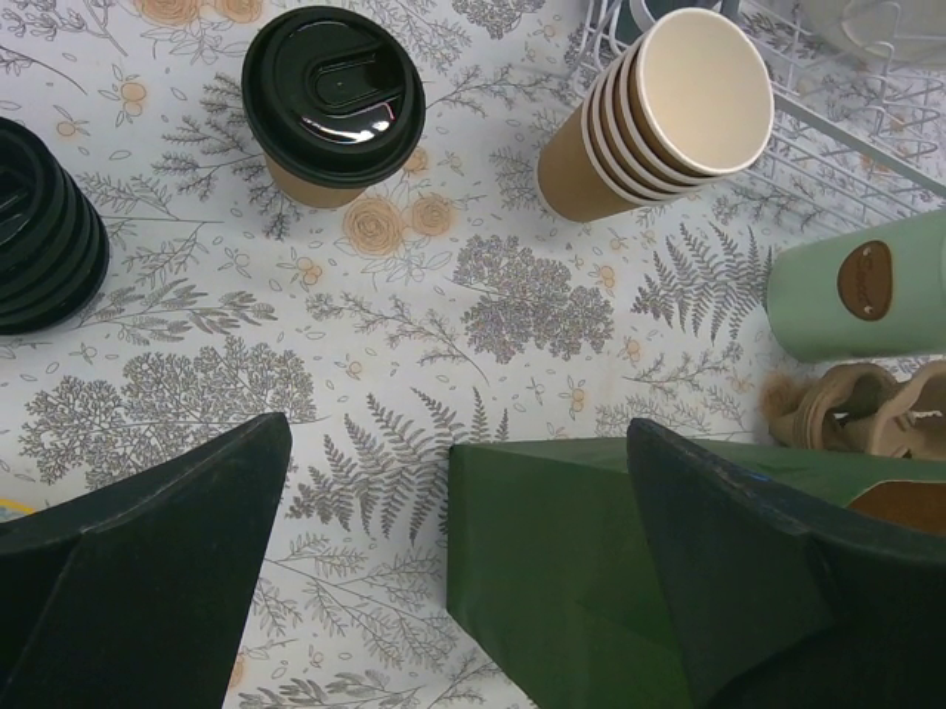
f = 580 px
Can you tell me the distance from the gripper's fingers to the paper cup at (704, 102)? Report lengths in cm. Reply in plain English. Answer: Measured from the fingertips, the paper cup at (704, 102) is 24.8 centimetres away.
